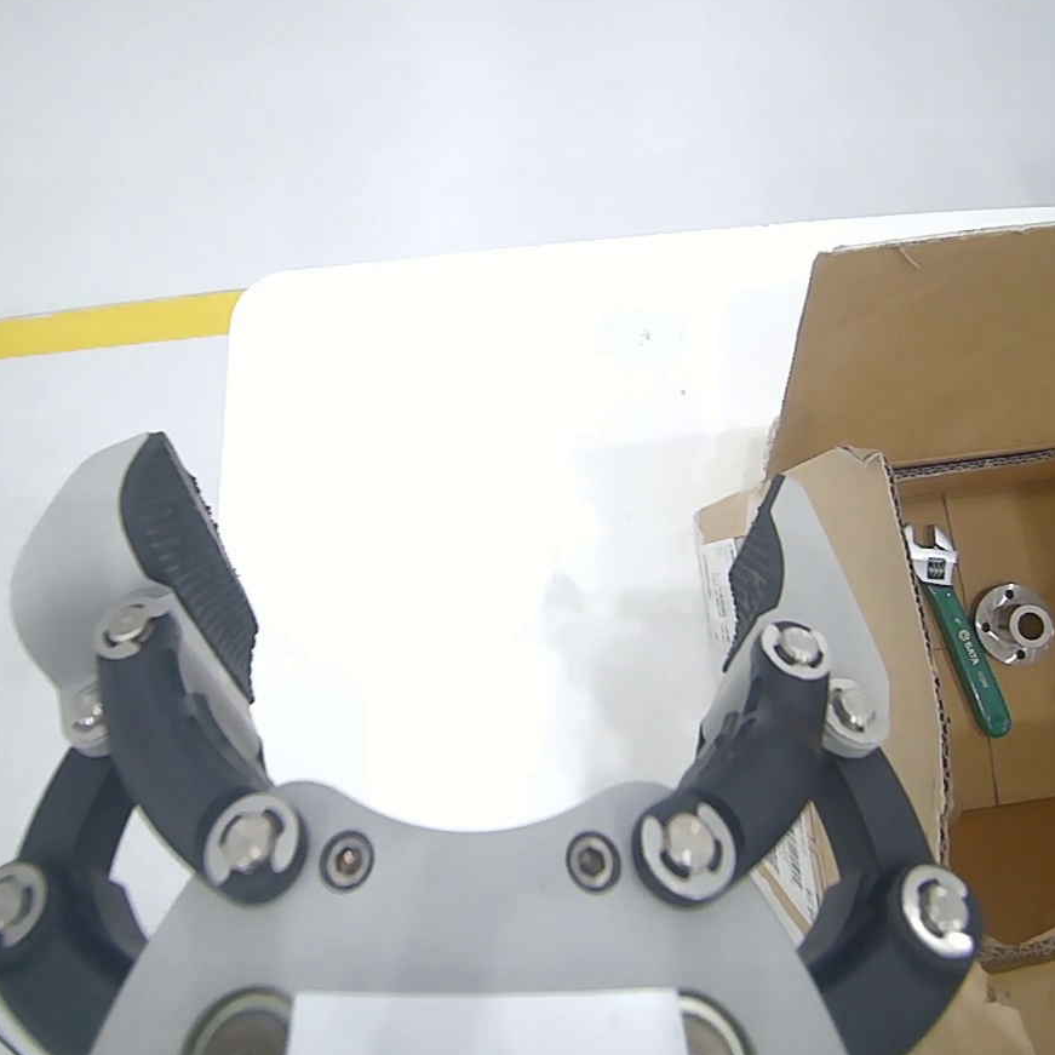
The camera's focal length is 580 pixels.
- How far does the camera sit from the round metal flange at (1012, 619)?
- Seen from the camera, the round metal flange at (1012, 619) lies at a depth of 377 millimetres.
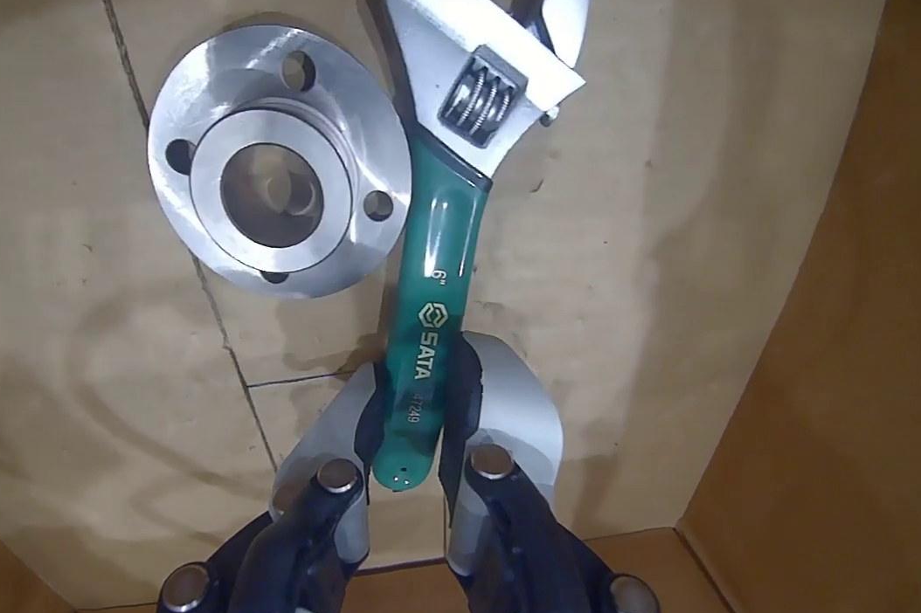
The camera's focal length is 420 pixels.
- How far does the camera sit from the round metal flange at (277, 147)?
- Seen from the camera, the round metal flange at (277, 147) lies at a depth of 86 millimetres.
